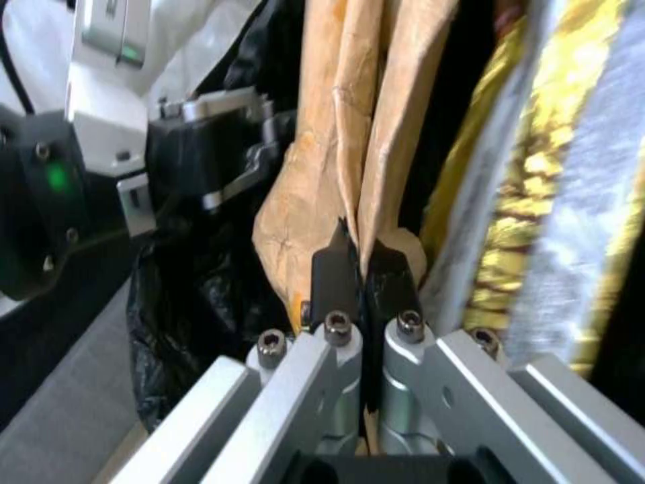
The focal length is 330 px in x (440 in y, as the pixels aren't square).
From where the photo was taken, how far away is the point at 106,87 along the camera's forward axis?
162mm

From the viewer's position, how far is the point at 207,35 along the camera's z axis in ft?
1.429

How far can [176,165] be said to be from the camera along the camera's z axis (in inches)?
6.76

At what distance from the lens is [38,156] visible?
0.141 m

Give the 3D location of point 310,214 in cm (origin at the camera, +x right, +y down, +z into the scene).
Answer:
(-0.6, -1.0, 15.1)

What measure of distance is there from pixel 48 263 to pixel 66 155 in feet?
0.129

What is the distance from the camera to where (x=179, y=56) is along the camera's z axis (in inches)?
16.95

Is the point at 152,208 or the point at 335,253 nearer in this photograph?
the point at 335,253

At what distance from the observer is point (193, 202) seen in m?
0.184

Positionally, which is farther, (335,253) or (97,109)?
(97,109)

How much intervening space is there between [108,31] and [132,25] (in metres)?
0.012

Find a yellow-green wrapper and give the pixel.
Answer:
(537,175)

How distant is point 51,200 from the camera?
14.7 centimetres

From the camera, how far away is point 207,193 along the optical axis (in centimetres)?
17.9

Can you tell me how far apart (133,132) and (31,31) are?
297mm

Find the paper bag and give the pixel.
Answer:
[336, 167]

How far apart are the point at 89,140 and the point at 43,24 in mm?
293

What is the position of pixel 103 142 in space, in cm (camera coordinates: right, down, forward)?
(-10.3, -3.6, 15.4)

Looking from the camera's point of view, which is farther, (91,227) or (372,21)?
(91,227)
